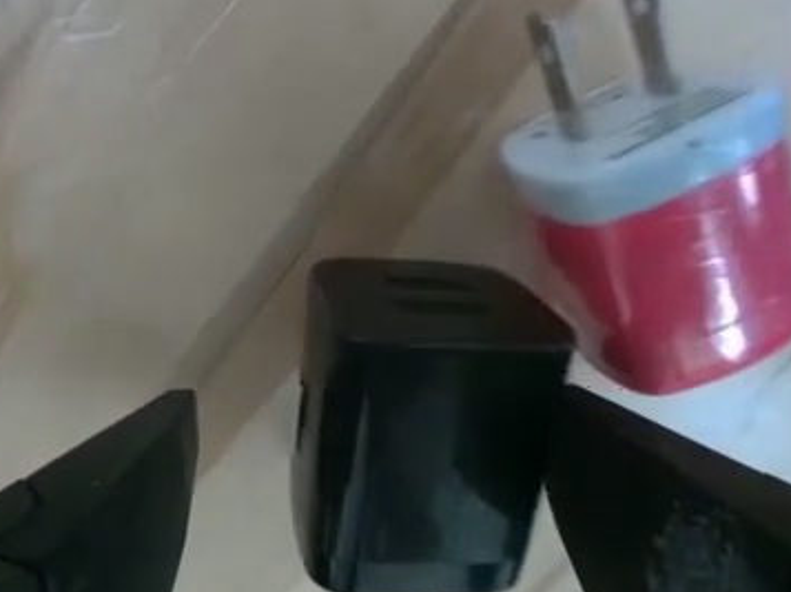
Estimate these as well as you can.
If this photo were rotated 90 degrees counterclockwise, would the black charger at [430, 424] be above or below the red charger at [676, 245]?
Below
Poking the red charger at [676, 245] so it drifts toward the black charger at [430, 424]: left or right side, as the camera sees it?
Right
